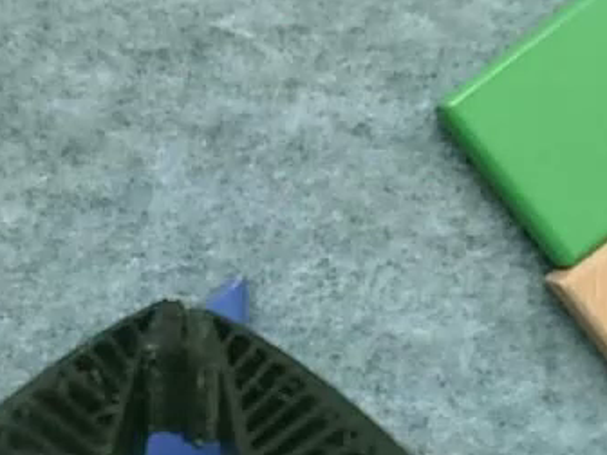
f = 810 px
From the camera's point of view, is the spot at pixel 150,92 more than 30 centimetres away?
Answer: No.
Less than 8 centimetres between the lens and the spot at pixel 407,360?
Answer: No.
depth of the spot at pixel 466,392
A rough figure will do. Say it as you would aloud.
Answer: Fifteen centimetres.
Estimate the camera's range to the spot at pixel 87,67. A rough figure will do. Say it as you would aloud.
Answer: Fourteen centimetres.
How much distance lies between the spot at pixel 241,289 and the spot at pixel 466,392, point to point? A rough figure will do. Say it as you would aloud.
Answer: Four centimetres.
